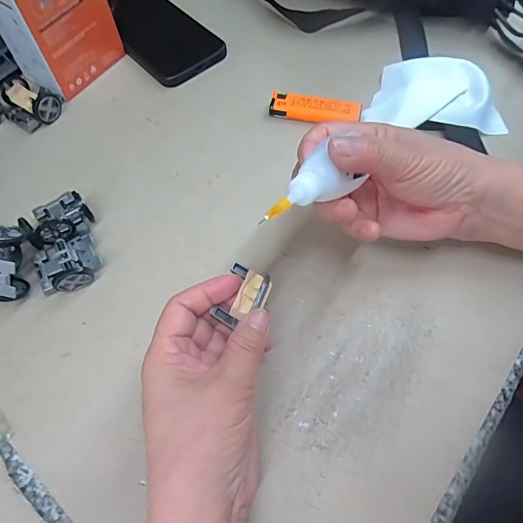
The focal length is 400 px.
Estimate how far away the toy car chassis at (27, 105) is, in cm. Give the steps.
Edges: (0, 87), (60, 117)
Actual size ≈ 6.2 cm
Size in the image = √((60 - 0)² + (117 - 87)²) = 67 px
Depth = focal length × actual size / size in the image = 400 × 6.2 / 67 = 37.0 cm
